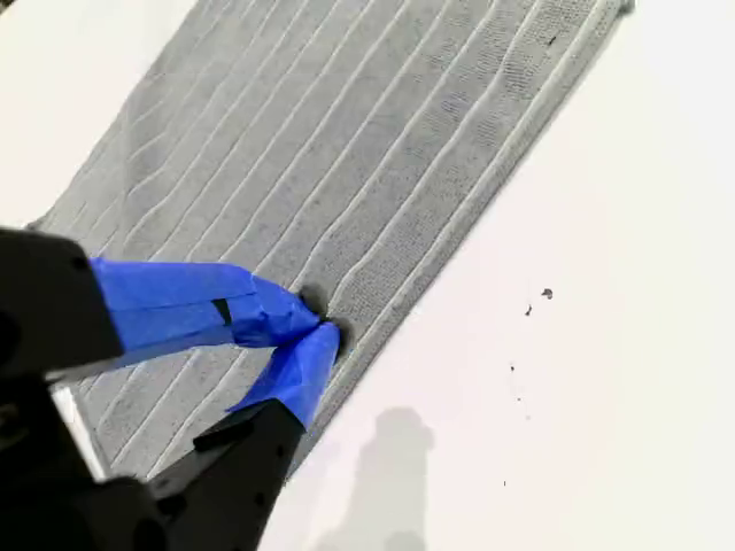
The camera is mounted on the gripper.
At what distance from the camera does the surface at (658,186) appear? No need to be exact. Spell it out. sixteen centimetres
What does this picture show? A black gripper with blue-wrapped fingers is at a grey striped cloth lying on a white surface.
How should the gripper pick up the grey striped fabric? Pinch it gently near an edge
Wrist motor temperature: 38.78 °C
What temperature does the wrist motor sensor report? 38.78 °C
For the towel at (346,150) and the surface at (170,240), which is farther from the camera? the surface at (170,240)
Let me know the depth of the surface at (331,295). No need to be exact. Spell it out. twenty-one centimetres
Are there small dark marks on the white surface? Yes, there are a few
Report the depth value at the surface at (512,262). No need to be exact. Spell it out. eighteen centimetres
